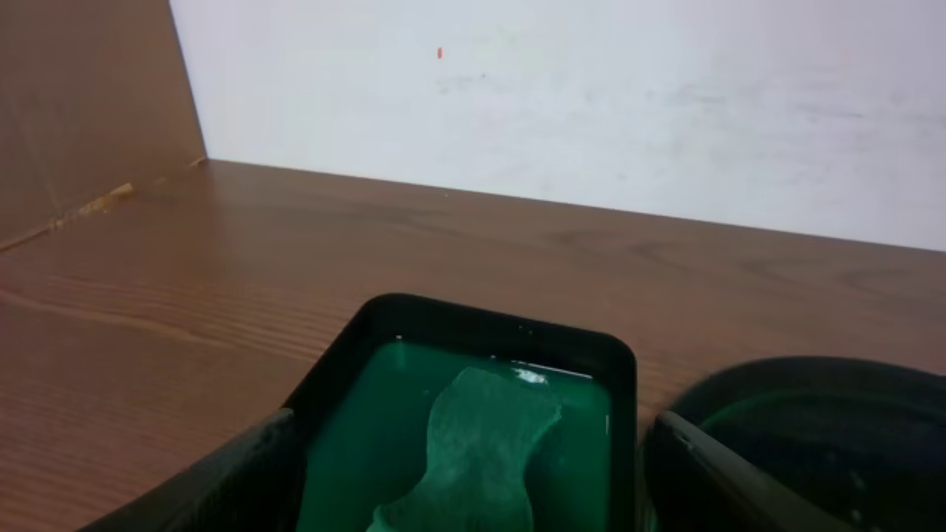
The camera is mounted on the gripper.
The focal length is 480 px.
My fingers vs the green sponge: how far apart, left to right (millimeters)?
right by 11
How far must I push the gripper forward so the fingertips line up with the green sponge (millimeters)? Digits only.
138
